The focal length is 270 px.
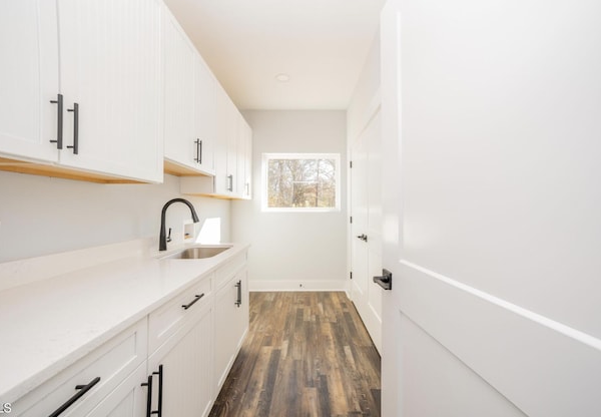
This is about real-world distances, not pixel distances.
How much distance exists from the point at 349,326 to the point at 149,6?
9.43 feet

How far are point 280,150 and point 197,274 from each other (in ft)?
9.67

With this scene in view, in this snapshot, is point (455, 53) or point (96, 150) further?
point (96, 150)

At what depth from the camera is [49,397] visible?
0.54m

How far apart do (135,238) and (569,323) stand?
1.94 m

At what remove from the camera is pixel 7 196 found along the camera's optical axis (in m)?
0.99

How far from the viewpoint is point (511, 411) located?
0.53 meters

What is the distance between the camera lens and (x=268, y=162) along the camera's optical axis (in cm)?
405

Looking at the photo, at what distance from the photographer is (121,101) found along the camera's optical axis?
3.62 ft

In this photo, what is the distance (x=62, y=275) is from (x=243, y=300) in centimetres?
133

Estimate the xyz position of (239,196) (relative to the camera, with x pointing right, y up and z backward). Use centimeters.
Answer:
(-69, 13, -311)

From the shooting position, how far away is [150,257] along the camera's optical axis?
1.75 m

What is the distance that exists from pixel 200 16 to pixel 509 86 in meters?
2.28

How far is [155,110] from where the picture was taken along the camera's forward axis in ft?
4.41

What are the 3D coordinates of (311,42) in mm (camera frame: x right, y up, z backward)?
(90, 1458, -2395)

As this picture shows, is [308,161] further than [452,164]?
Yes

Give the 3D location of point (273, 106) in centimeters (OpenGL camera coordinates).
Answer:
(-38, 144, -387)

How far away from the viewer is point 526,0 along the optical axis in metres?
0.50

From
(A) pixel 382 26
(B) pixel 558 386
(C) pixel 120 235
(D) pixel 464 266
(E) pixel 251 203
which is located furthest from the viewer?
(E) pixel 251 203

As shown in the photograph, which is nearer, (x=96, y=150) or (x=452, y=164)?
(x=452, y=164)

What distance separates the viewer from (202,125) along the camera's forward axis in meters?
1.95

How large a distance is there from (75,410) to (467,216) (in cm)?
98

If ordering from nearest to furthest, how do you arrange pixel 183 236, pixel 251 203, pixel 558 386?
1. pixel 558 386
2. pixel 183 236
3. pixel 251 203
